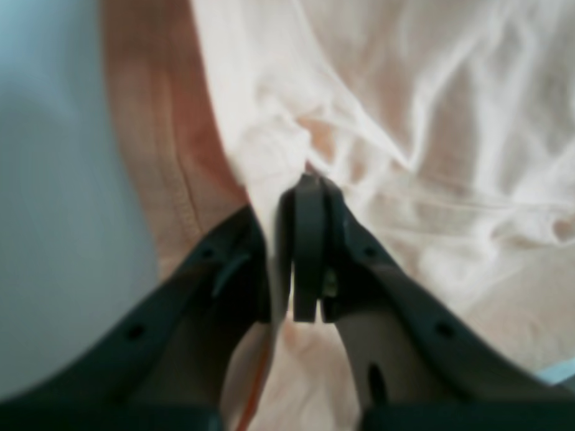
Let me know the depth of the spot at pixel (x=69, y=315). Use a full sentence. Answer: The distance between the lens and the spot at pixel (x=69, y=315) is 5.1 in.
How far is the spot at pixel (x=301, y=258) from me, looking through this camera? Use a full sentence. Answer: From where the picture was taken, the spot at pixel (x=301, y=258) is about 3.7 in away.
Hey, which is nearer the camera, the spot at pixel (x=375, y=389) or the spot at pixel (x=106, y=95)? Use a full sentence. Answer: Between the spot at pixel (x=106, y=95) and the spot at pixel (x=375, y=389), the nearer to the camera turns out to be the spot at pixel (x=375, y=389).
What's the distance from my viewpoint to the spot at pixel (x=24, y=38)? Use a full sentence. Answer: In camera coordinates, the spot at pixel (x=24, y=38) has a depth of 4.1 in.
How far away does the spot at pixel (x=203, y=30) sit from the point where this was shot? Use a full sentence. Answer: The estimated depth of the spot at pixel (x=203, y=30) from the camera is 4.5 in.
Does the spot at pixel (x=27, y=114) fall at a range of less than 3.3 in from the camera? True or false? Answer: False.
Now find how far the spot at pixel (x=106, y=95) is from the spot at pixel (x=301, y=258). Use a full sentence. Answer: distance from the spot at pixel (x=301, y=258) to the spot at pixel (x=106, y=95) is roughly 3.4 in
